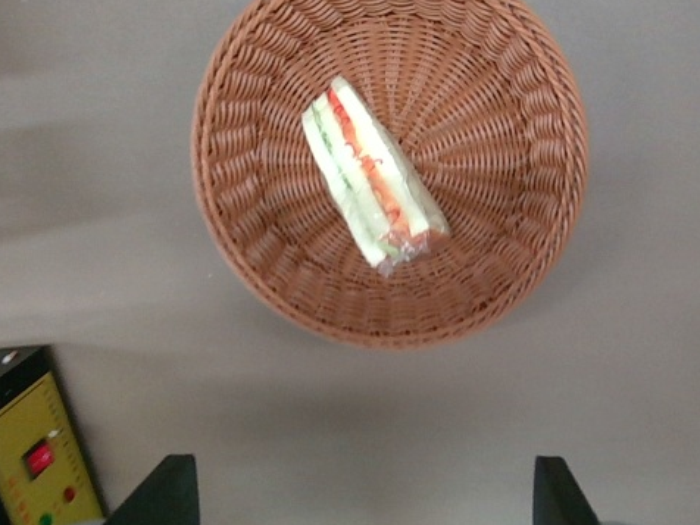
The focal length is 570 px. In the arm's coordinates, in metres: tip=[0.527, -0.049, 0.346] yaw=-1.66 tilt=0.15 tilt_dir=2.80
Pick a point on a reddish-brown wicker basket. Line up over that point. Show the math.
Reddish-brown wicker basket: at (456, 66)
Spot straight below the gripper: (404, 258)
Gap right in the picture ≈ 0.037 m
Gap up in the picture ≈ 0.121 m
Picture right, in the arm's axes = (cos(yaw), sin(yaw)) = (cos(-1.66), sin(-1.66)) = (-0.089, -0.996)
Picture up, in the arm's axes = (-sin(yaw), cos(yaw)) = (0.996, -0.089)
Move = gap right × picture right + gap up × picture up = 0.037 × (-0.089, -0.996) + 0.121 × (0.996, -0.089) = (0.117, -0.048) m
Goal = tip + move = (0.527, -0.049) + (0.117, -0.048) = (0.644, -0.097) m
Length of the move = √(0.117² + (-0.048)²) = 0.126 m
Lined up already (within 0.02 m)? 0.126 ≥ 0.02, so no
